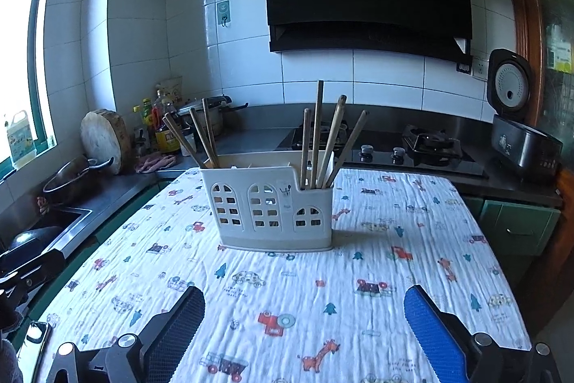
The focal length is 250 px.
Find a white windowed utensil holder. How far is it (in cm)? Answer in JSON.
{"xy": [259, 207], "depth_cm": 35.7}
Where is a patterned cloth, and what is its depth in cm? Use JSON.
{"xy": [304, 366], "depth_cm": 23.6}
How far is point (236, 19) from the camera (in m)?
0.896
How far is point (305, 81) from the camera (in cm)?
104.0
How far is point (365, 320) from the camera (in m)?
0.281
